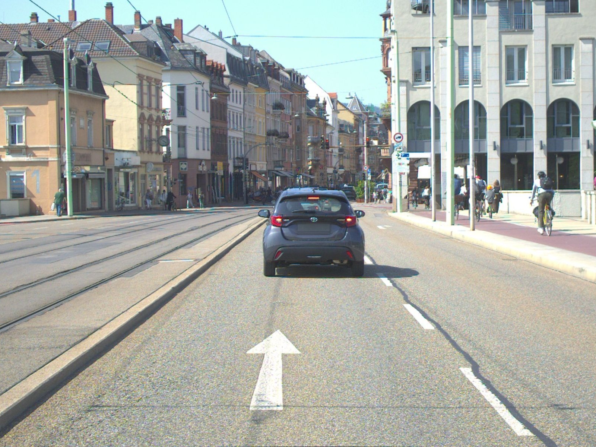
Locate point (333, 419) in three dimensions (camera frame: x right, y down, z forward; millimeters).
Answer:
(238, 1283, 8393)

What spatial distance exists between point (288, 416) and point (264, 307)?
7771 mm

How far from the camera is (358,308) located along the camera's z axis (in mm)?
16220

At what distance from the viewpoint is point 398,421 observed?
8315 millimetres

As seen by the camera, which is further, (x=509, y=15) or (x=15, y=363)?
(x=509, y=15)

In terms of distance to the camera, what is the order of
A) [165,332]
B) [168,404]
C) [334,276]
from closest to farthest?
[168,404] < [165,332] < [334,276]

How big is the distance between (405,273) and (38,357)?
41.0ft

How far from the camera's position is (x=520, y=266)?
81.7 ft

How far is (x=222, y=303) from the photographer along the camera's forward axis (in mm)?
16904

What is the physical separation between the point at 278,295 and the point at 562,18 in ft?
208

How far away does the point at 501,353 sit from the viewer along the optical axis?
469 inches

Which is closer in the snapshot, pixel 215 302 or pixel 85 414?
pixel 85 414

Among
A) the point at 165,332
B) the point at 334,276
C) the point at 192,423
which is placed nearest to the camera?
the point at 192,423

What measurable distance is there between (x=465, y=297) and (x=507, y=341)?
5.03 metres

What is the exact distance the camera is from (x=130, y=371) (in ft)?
34.1

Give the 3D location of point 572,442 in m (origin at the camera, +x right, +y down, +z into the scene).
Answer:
(1.65, 1.30, 7.64)

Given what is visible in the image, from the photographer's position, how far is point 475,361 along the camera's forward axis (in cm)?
1138

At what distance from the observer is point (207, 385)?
9.83 m

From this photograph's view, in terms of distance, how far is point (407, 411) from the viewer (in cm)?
874

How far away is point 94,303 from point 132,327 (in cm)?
298

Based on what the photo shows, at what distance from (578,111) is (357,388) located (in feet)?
233

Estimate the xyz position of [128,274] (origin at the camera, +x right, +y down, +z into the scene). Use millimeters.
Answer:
(-2860, 856, 21624)
